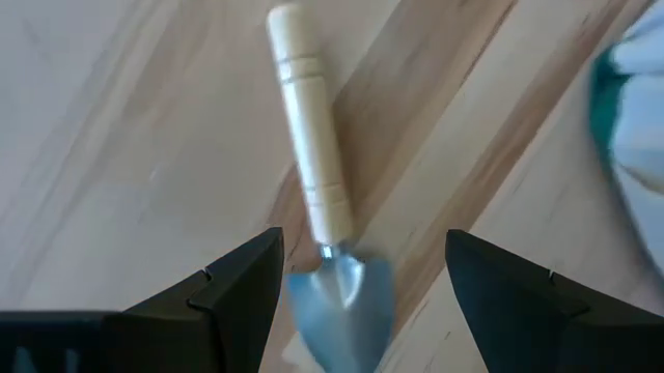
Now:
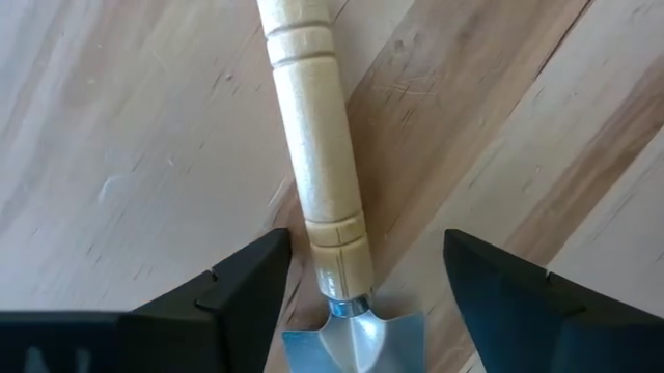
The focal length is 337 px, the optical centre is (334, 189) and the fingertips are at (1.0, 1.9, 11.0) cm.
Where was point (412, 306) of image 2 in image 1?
[381, 255]
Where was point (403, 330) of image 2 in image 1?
[375, 272]
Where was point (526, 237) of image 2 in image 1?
[459, 202]
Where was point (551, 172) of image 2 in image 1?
[474, 154]
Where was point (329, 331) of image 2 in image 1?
[321, 271]
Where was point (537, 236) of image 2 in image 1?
[466, 201]
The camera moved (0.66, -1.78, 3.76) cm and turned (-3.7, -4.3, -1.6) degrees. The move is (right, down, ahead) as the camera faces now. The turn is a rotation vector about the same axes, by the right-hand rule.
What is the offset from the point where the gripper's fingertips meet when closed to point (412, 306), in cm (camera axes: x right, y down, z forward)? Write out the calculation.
Match in image 1: (381, 255)
Lens distortion: small
Corrected for the turn = (381, 255) rotated by (3.7, 4.3, 1.6) degrees = (405, 235)
Shift in y = 235 - 306 = -71 px
Pixels from centre = 235 - 189 = 46 px
Depth = (focal length * move down - pixels from centre * move ahead) / shift = (337 * (-1.78) - 46 * 3.76) / (-71) = (-599.86 - 172.96) / (-71) = -772.82 / (-71) = 10.9 cm
Right of the camera = (x - centre x) * depth / focal length = (412 - 334) * 10.9 / 337 = 2.5 cm
Down from the camera = (y - centre y) * depth / focal length = (306 - 189) * 10.9 / 337 = 3.8 cm
From the fingertips = (right, down, depth) - fingertips = (2.5, 3.8, 10.9) - (1.0, 1.9, 11.0) = (1.5, 1.9, -0.1) cm
Would closing now pinch that exact spot? maybe
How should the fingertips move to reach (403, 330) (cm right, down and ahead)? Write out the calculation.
Match in image 1: (375, 272)
Lens distortion: small
Corrected for the turn = (375, 272) rotated by (3.7, 4.3, 1.6) degrees = (398, 252)
Shift in y = 252 - 330 = -78 px
Pixels from centre = 252 - 189 = 63 px
Depth = (focal length * move down - pixels from centre * move ahead) / shift = (337 * (-1.78) - 63 * 3.76) / (-78) = (-599.86 - 236.88) / (-78) = -836.74 / (-78) = 10.7 cm
Right of the camera = (x - centre x) * depth / focal length = (403 - 334) * 10.7 / 337 = 2.2 cm
Down from the camera = (y - centre y) * depth / focal length = (330 - 189) * 10.7 / 337 = 4.5 cm
From the fingertips = (right, down, depth) - fingertips = (2.2, 4.5, 10.7) - (1.0, 1.9, 11.0) = (1.2, 2.6, -0.3) cm
Would closing now pinch that exact spot? no
